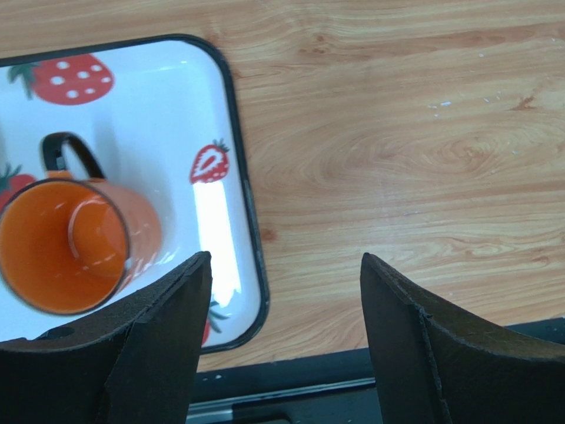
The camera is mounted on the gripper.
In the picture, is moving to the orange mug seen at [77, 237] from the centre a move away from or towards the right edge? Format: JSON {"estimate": "away from"}
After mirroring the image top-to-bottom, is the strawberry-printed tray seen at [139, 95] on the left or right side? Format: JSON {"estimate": "left"}
